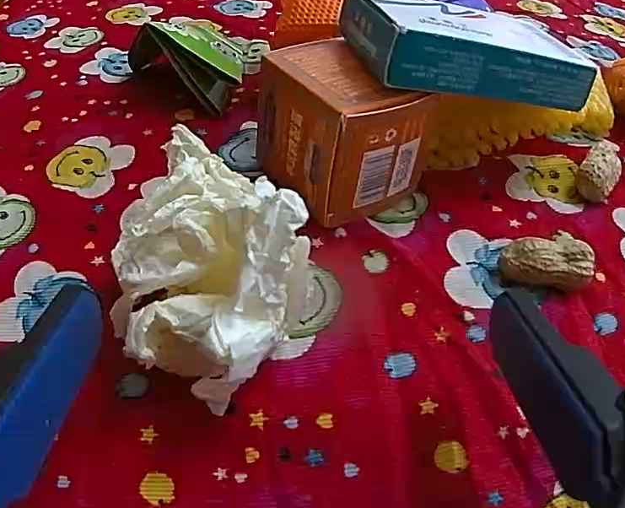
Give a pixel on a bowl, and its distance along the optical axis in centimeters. Bowl not found.
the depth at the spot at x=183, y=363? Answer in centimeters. 11.6
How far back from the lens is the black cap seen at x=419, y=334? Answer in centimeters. Black cap not visible.
